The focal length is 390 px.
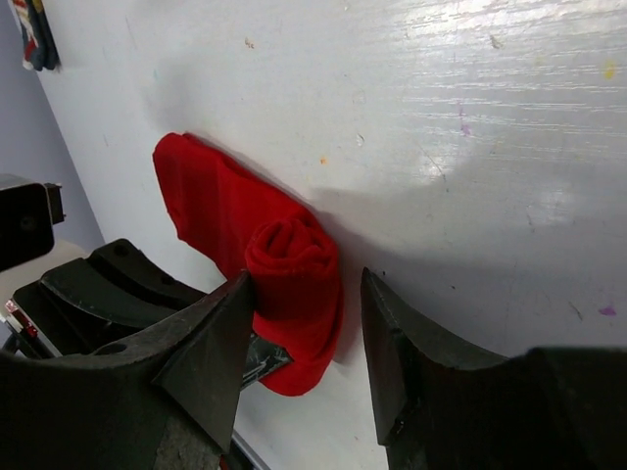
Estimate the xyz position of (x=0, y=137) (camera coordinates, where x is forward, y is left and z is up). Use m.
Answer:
(0.512, 0.432, 0.129)

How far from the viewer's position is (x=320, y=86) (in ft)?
0.428

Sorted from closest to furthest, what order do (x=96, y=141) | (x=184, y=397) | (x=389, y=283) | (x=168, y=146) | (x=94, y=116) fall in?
(x=184, y=397)
(x=389, y=283)
(x=168, y=146)
(x=94, y=116)
(x=96, y=141)

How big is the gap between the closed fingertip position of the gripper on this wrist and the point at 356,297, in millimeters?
24

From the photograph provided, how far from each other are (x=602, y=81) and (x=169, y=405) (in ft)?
0.333

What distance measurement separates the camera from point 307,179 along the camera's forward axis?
0.155 metres

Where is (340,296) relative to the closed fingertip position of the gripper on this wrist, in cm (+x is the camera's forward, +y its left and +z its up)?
(1.0, -1.3, -0.8)

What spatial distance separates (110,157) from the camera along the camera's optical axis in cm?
37.7

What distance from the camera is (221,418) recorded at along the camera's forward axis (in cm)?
10.1

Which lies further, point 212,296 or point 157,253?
point 157,253

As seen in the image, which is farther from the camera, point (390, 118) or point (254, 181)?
point (254, 181)

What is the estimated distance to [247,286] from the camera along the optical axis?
132 millimetres

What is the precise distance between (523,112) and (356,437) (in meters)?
0.187

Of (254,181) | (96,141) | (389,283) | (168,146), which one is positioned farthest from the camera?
(96,141)

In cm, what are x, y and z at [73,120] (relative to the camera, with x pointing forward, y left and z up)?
(44.1, 28.7, 13.0)

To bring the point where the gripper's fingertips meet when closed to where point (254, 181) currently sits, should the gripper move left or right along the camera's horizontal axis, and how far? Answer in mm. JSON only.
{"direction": "left", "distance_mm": 25}

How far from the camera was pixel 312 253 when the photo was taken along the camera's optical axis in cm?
14.0

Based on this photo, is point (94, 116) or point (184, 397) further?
point (94, 116)

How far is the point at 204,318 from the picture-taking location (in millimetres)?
94

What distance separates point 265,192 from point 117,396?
0.415 ft

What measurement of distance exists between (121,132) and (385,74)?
28.1 centimetres

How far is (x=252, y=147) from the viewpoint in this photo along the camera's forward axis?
17.7 centimetres

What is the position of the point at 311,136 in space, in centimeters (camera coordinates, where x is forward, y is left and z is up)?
(14.3, 0.4, 3.6)

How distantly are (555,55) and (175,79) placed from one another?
0.188 metres

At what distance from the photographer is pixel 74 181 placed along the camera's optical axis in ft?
1.891

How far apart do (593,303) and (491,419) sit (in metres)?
0.067

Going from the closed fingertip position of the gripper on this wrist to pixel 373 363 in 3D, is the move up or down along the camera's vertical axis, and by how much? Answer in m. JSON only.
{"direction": "down", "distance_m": 0.020}
